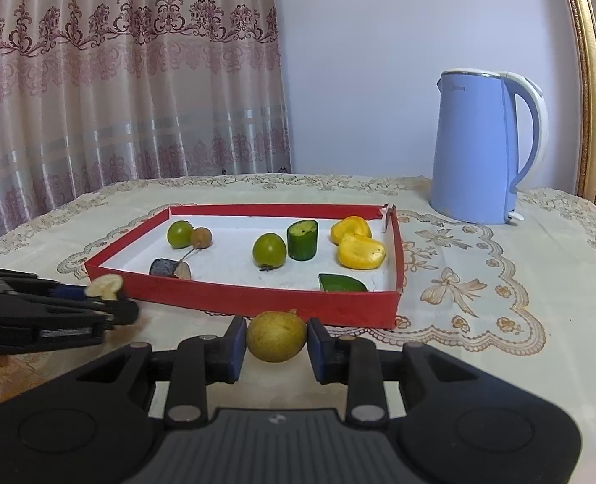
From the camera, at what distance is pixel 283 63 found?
129.0cm

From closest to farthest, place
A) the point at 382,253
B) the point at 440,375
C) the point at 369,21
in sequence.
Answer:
1. the point at 440,375
2. the point at 382,253
3. the point at 369,21

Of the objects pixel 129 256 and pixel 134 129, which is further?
pixel 134 129

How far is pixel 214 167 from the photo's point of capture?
4.039 ft

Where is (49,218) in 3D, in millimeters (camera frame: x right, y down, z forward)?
(-593, -61, 575)

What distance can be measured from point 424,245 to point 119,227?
0.475m

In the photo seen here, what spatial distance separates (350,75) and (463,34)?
52.1 centimetres

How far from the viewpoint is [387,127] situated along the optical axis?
1182 mm

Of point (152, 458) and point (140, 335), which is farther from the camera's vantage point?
point (140, 335)

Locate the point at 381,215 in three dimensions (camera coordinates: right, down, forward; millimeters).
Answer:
(104, -34, 381)

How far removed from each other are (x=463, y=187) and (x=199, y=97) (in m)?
1.042

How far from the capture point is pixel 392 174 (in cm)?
124.8

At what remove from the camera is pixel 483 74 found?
0.340 meters

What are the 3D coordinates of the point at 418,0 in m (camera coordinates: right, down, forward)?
(0.492, -0.952, 0.891)

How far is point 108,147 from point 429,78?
1.225 meters

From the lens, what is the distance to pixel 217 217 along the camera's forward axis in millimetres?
429

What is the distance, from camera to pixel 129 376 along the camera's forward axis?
64 mm

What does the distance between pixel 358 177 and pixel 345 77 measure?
750 mm

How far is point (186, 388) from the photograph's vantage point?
0.063 meters

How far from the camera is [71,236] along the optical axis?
454 mm

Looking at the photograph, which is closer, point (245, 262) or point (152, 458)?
point (152, 458)

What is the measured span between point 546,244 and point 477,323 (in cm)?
23.9

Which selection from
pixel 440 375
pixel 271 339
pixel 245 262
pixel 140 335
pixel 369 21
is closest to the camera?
pixel 440 375
